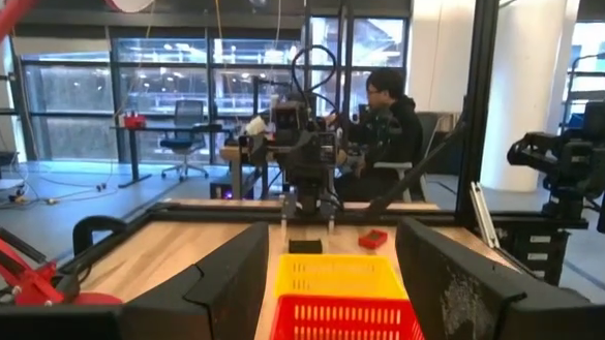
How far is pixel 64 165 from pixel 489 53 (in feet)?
17.904

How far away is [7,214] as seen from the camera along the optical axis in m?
3.220

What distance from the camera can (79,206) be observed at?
3510 millimetres

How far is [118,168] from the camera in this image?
475.6 centimetres

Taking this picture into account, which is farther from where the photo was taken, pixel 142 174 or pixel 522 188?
pixel 142 174

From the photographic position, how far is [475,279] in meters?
0.065

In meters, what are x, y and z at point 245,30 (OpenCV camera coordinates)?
(-0.709, -1.745, 4.198)

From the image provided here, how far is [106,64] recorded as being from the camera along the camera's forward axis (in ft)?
14.421

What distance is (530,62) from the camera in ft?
11.902

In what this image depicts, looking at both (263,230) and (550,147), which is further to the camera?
(550,147)

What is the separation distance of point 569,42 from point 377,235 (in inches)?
174.58

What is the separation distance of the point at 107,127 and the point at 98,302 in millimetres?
4910

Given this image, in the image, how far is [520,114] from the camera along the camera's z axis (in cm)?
371.6

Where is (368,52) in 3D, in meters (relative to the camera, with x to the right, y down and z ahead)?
(0.791, -1.406, 3.993)

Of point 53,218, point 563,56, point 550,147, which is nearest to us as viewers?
point 550,147

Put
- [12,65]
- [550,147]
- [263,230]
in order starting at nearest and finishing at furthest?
[263,230]
[550,147]
[12,65]

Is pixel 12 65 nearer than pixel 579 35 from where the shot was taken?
No

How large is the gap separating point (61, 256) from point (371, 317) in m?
2.734

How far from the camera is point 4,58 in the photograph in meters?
4.109

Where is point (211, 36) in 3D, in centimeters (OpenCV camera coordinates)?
(-115.0, -168.7, 424.9)

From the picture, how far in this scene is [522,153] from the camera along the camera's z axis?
87.7cm

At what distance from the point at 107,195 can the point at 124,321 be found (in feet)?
14.620

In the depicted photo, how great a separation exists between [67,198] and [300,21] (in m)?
3.407
